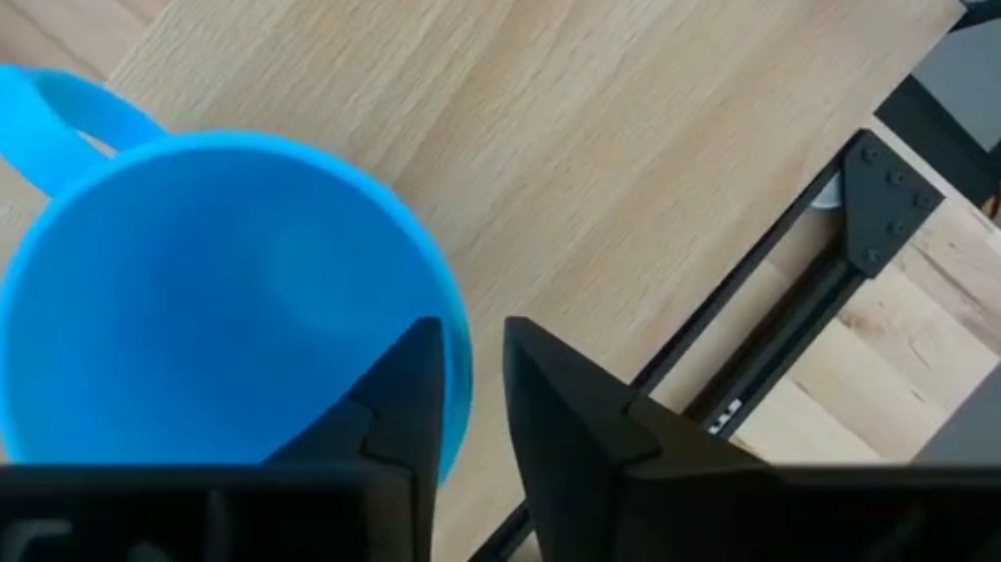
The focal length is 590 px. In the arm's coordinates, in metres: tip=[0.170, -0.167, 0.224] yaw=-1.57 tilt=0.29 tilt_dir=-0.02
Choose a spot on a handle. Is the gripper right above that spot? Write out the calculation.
Handle: at (31, 106)
Where the gripper would land: (454, 278)
Offset right in the picture ≈ -0.088 m
Offset up in the picture ≈ 0.044 m
Picture right, in the arm's axes = (cos(yaw), sin(yaw)) = (cos(-1.57), sin(-1.57)) = (0.001, -1.000)
Picture up, in the arm's axes = (-sin(yaw), cos(yaw)) = (1.000, 0.001)
Move = offset right · picture right + offset up · picture up = -0.088 · (0.001, -1.000) + 0.044 · (1.000, 0.001) = (0.044, 0.088) m
Target = tip + move = (0.170, -0.167) + (0.044, 0.088) = (0.214, -0.079) m
Distance to move = √(0.044² + 0.088²) = 0.098 m
Lined up (within 0.02 m)? 0.098 ≥ 0.02, so no
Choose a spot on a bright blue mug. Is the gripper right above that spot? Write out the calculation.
Bright blue mug: at (230, 270)
Where the gripper would land: (454, 278)
Offset right in the picture ≈ -0.060 m
Offset up in the picture ≈ 0.008 m
Picture right, in the arm's axes = (cos(yaw), sin(yaw)) = (cos(-1.57), sin(-1.57)) = (0.001, -1.000)
Picture up, in the arm's axes = (-sin(yaw), cos(yaw)) = (1.000, 0.001)
Move = offset right · picture right + offset up · picture up = -0.060 · (0.001, -1.000) + 0.008 · (1.000, 0.001) = (0.008, 0.060) m
Target = tip + move = (0.170, -0.167) + (0.008, 0.060) = (0.178, -0.107) m
Distance to move = √(0.008² + 0.060²) = 0.061 m
Lined up (within 0.02 m)? 0.061 ≥ 0.02, so no
